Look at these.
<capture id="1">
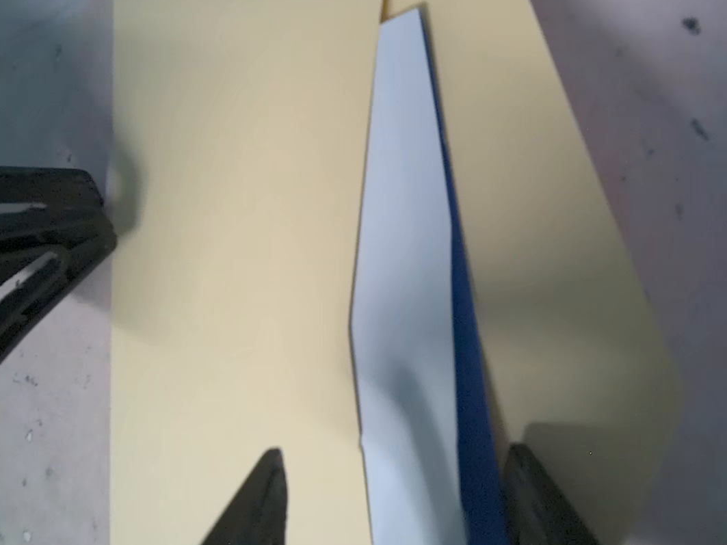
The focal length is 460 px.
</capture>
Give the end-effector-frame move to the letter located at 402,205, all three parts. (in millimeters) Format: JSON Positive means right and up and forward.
{"right_mm": 5, "up_mm": 37, "forward_mm": 39}

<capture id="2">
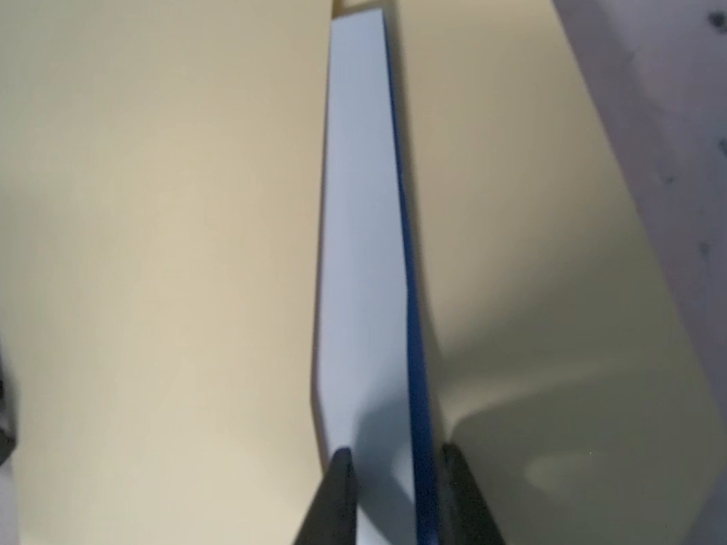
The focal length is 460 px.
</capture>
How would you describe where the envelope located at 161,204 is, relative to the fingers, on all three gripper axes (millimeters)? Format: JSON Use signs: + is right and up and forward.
{"right_mm": -54, "up_mm": 38, "forward_mm": 39}

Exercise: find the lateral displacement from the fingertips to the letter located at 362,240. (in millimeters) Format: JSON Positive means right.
{"right_mm": -4}

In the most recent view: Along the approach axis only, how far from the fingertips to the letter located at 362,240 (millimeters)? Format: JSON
{"result_mm": 21}

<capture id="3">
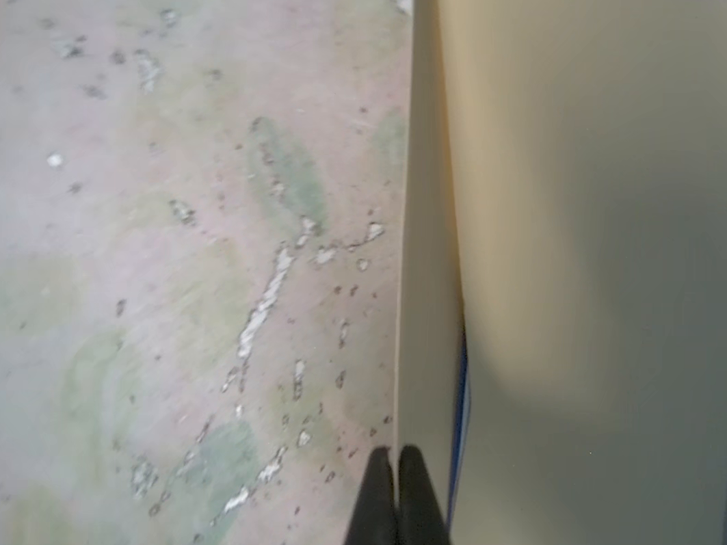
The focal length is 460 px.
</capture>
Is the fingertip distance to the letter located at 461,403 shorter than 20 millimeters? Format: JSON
{"result": false}

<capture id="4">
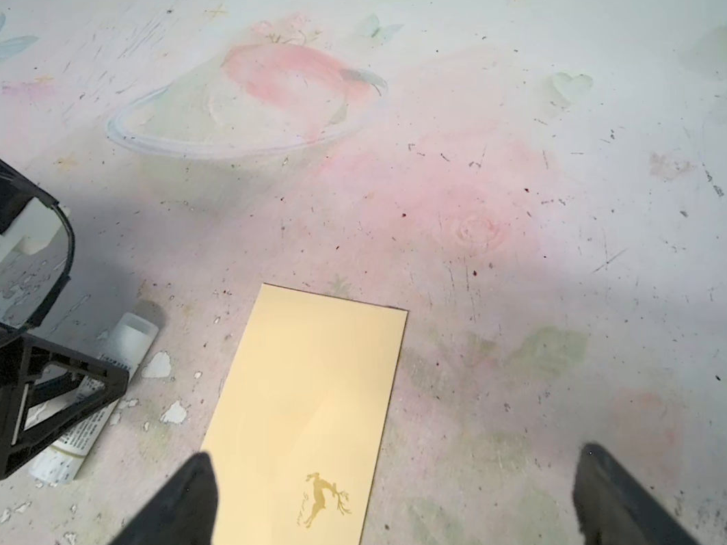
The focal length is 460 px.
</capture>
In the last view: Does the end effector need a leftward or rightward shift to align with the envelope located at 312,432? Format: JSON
{"result": "left"}

